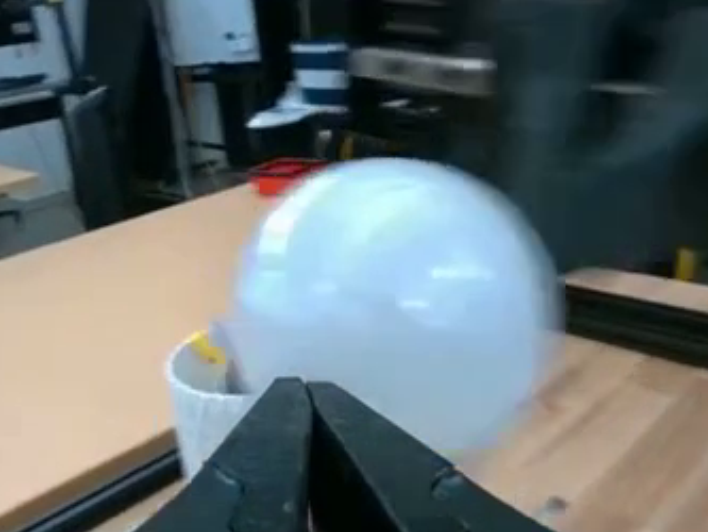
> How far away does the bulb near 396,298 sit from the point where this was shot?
4.9 inches
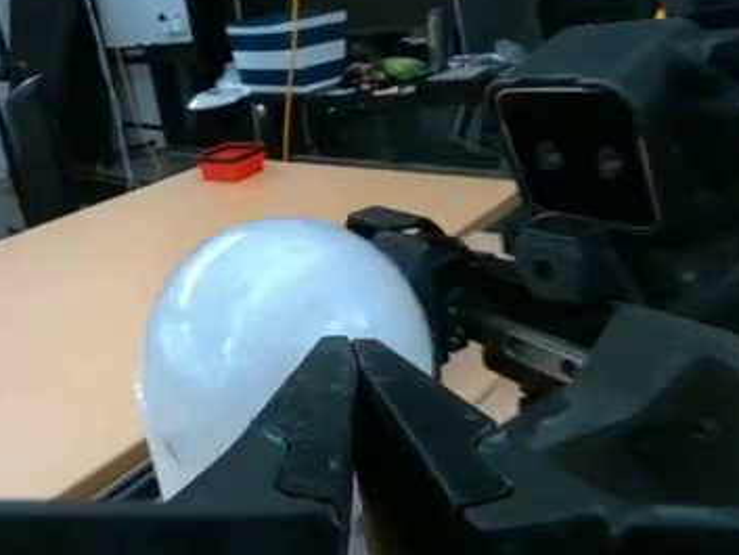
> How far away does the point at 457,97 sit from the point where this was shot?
81.4 inches
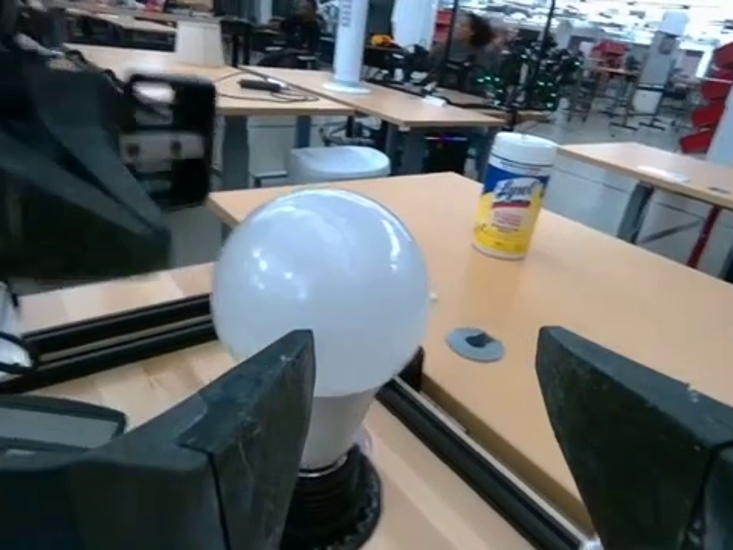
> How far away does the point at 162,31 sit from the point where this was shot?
128.4 inches
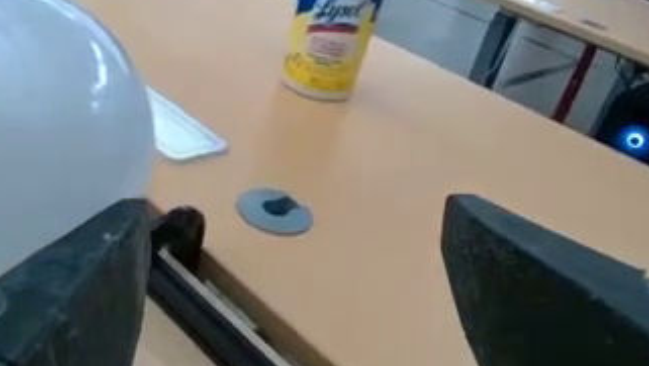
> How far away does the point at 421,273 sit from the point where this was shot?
24.1 inches
